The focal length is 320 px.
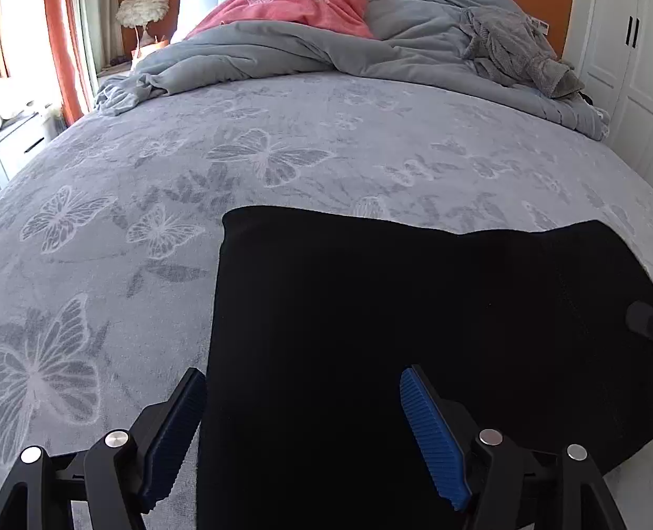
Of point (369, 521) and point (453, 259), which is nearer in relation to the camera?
point (369, 521)

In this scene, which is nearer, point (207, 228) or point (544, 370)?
point (544, 370)

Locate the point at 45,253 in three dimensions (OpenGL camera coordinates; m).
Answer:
(-0.275, 0.018, -0.232)

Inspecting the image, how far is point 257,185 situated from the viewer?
322 millimetres

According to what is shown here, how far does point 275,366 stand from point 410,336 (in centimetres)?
7.3

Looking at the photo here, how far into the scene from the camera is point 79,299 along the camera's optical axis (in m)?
0.20

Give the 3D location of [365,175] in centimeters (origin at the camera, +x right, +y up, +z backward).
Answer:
(4.4, 10.0, -35.5)

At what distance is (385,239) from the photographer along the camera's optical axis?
211mm

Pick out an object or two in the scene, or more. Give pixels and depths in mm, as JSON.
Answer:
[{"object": "pants", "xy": [356, 383], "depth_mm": 145}, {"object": "butterfly bedspread", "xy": [93, 231], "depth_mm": 258}]

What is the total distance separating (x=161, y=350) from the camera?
18.2 centimetres

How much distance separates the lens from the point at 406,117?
532mm

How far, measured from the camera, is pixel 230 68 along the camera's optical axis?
2.096 feet

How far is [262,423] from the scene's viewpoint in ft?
0.41

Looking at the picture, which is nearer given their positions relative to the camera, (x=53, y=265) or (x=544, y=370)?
(x=544, y=370)

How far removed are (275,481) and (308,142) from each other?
0.39m

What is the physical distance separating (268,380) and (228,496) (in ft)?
0.18

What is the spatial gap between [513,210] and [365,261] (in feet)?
0.84

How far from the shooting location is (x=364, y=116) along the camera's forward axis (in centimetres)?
50.9
